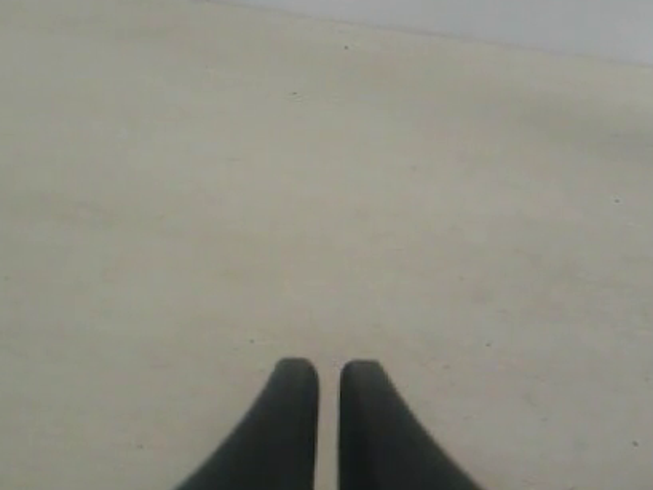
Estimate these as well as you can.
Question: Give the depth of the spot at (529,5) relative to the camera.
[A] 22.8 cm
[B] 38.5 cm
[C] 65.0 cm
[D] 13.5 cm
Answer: [C]

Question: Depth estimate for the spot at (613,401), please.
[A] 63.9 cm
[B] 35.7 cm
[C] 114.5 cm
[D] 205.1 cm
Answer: [B]

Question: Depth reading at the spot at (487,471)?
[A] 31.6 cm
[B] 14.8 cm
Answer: [A]

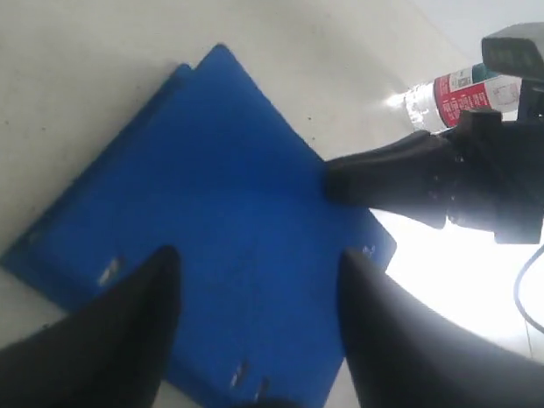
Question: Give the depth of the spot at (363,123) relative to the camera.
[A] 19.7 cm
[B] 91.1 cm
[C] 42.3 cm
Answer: [C]

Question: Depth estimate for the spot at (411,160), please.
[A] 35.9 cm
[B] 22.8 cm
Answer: [B]

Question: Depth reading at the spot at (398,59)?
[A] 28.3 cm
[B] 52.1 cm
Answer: [B]

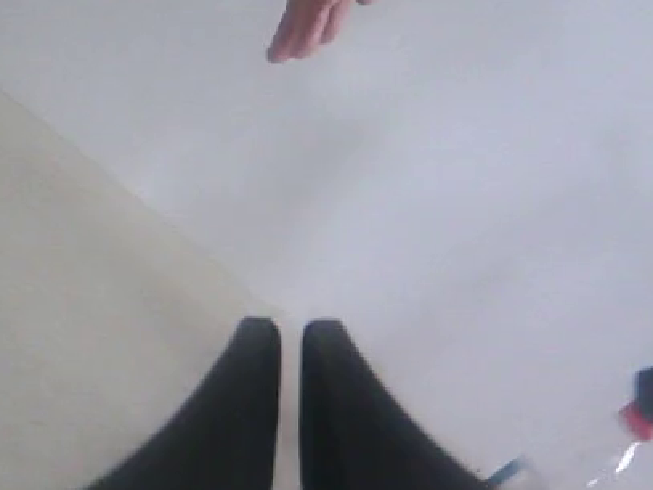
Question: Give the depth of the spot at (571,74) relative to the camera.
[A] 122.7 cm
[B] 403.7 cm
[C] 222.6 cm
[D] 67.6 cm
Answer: [D]

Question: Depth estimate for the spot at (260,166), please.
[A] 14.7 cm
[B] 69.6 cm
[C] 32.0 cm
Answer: [B]

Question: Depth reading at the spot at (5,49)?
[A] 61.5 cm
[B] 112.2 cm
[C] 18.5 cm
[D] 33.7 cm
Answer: [A]

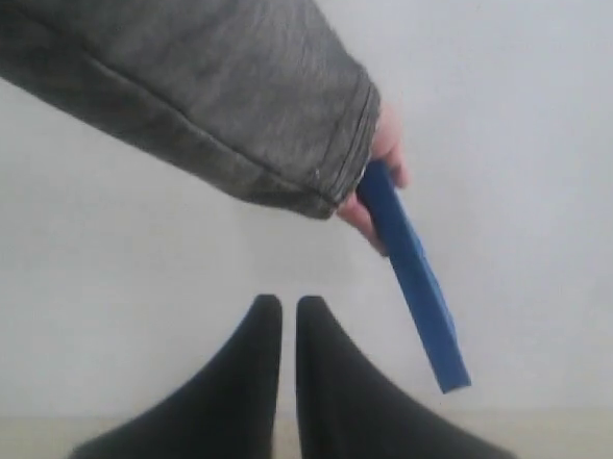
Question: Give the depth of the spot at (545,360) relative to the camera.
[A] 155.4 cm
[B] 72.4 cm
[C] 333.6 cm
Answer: [B]

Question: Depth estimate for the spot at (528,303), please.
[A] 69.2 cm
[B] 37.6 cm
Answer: [A]

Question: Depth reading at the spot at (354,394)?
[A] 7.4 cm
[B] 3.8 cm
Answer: [A]

